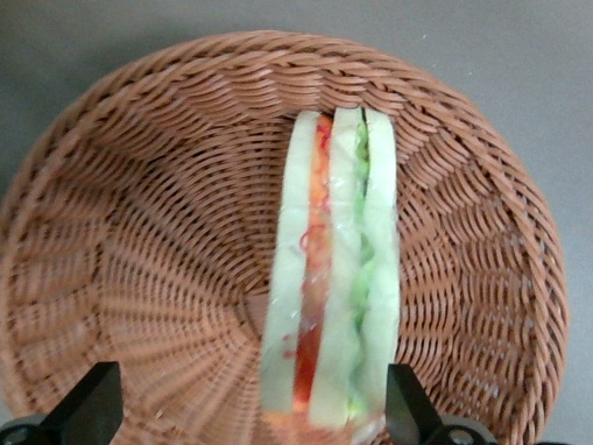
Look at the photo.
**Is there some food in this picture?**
Yes, there is.

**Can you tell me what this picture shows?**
A wrapped sandwich sits in a round brown woven basket on a grey surface, with two dark gripper fingers at the bottom edge.

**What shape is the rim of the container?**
Its rim is round, roughly a circle.

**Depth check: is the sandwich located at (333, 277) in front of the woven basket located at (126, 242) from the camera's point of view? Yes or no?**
yes

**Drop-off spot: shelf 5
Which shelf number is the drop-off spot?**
Shelf 5

